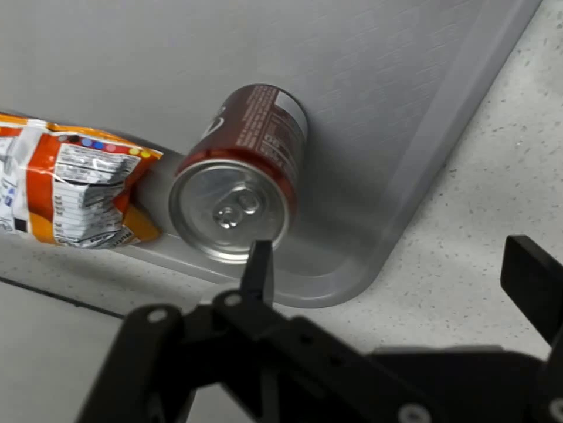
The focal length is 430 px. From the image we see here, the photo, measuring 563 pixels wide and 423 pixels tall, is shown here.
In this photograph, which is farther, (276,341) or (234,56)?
(234,56)

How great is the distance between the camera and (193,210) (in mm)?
192

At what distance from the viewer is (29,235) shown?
10.55 inches

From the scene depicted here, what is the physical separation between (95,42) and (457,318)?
0.33 metres

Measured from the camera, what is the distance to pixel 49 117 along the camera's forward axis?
29.4 centimetres

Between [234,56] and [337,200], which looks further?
[337,200]

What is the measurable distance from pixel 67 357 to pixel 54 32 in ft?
0.80

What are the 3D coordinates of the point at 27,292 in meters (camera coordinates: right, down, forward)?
(-0.219, 0.070, 0.386)

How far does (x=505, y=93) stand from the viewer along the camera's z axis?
0.814 feet

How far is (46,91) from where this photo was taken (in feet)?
0.93

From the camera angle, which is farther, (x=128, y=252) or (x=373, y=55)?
(x=128, y=252)

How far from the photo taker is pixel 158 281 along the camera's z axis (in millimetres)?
369

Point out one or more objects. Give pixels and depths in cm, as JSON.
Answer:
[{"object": "can", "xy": [257, 140], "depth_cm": 19.1}]

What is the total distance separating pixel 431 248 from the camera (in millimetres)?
316

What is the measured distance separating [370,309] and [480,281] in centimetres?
9.0

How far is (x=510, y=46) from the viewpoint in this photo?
217 millimetres

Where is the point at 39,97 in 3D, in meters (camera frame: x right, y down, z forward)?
(-0.156, -0.074, 0.287)

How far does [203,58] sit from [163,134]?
0.196 ft
